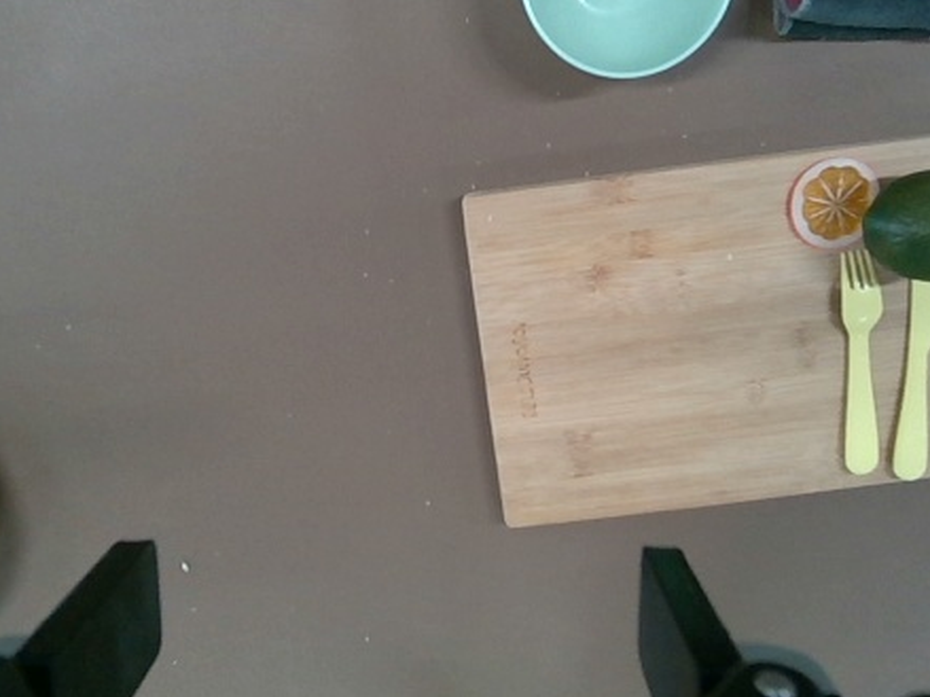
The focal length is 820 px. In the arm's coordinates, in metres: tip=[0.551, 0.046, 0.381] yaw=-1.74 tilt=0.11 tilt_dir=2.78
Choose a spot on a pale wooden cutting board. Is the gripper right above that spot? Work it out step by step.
Pale wooden cutting board: at (664, 340)
Going straight down, the gripper lands at: (450, 229)
Gap right in the image ≈ 0.140 m
Gap up in the image ≈ -0.072 m
Image right, in the arm's axes = (cos(yaw), sin(yaw)) = (cos(-1.74), sin(-1.74)) = (-0.168, -0.986)
Image up, in the arm's axes = (-sin(yaw), cos(yaw)) = (0.986, -0.168)
Move = gap right × image right + gap up × image up = 0.140 × (-0.168, -0.986) + (-0.072) × (0.986, -0.168) = (-0.095, -0.126) m
New position = tip + move = (0.551, 0.046) + (-0.095, -0.126) = (0.456, -0.080) m
Distance to move = √((-0.095)² + (-0.126)²) = 0.158 m
Lined up (within 0.02 m)? 0.158 ≥ 0.02, so no
